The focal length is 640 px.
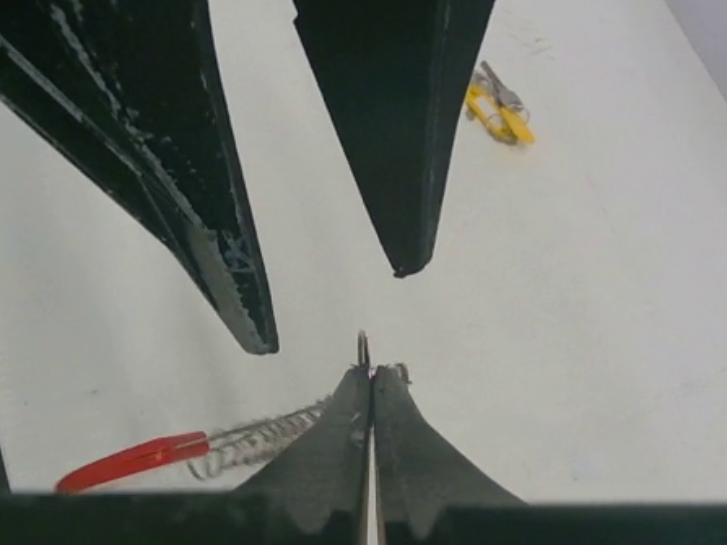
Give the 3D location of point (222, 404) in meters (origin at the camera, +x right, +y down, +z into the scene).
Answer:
(-0.074, 0.069, 0.332)

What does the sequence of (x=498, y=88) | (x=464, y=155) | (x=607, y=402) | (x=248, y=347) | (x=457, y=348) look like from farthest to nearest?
1. (x=498, y=88)
2. (x=464, y=155)
3. (x=607, y=402)
4. (x=457, y=348)
5. (x=248, y=347)

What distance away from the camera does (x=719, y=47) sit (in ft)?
2.128

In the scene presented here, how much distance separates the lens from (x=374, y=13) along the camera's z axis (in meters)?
0.128

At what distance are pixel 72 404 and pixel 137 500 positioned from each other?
0.305m

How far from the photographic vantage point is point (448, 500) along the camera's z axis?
0.074 metres

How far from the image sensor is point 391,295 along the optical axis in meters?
0.400

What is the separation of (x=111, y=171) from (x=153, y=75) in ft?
0.156

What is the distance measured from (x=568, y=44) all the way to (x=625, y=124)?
0.300 ft

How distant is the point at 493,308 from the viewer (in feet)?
1.398

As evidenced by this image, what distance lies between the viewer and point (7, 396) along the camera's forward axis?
29.6cm

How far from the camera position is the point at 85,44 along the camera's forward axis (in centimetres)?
8.3

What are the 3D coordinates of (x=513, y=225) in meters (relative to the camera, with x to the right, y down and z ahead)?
(0.110, -0.034, 0.466)

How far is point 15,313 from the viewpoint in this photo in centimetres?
31.4

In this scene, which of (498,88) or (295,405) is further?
(498,88)

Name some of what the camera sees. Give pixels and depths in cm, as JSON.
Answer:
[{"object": "yellow key", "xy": [500, 106], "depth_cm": 51.0}]

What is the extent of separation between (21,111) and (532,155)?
43.4 centimetres

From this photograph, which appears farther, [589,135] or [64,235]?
[589,135]
